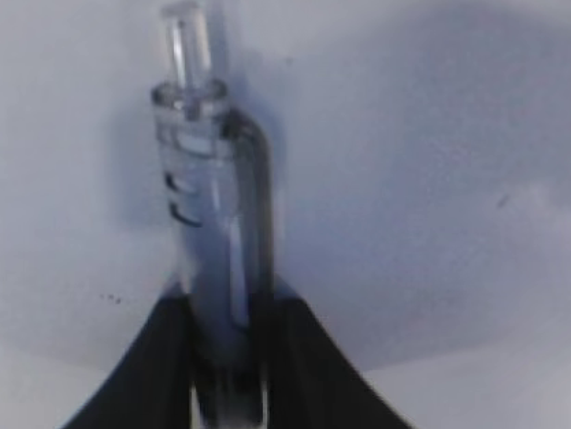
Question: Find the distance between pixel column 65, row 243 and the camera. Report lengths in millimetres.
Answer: That's 109 mm.

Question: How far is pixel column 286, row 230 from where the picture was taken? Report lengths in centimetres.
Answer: Estimated at 11.0 cm.

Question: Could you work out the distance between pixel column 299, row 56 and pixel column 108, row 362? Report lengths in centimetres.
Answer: ~6.6 cm

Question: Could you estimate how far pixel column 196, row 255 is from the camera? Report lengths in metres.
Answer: Around 0.107 m.

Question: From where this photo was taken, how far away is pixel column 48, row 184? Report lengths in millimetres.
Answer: About 103 mm from the camera.

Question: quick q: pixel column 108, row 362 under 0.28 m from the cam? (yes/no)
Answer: Yes.

